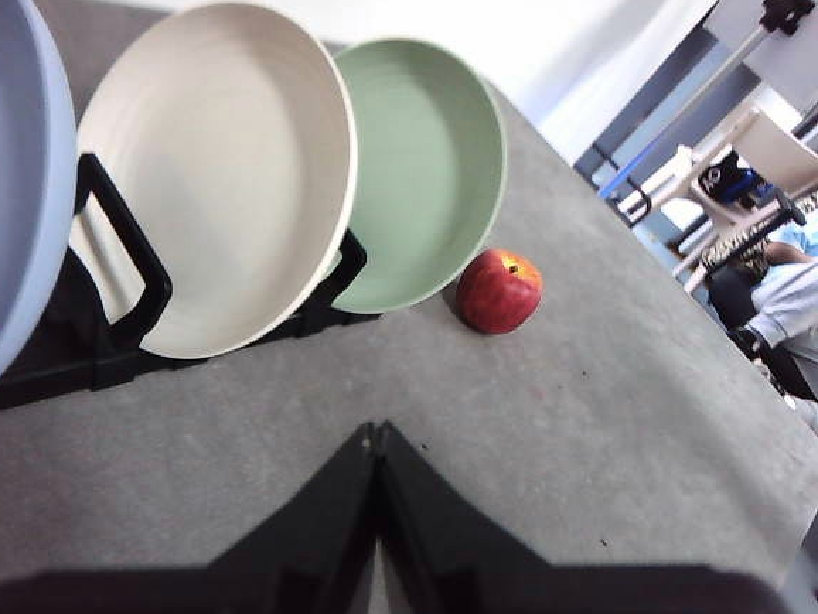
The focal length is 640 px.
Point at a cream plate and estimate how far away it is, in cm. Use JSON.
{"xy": [217, 173], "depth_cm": 38.8}
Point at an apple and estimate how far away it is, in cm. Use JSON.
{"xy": [498, 289], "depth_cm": 55.5}
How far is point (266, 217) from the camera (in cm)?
36.9
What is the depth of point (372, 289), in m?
0.467
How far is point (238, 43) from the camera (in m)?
0.372
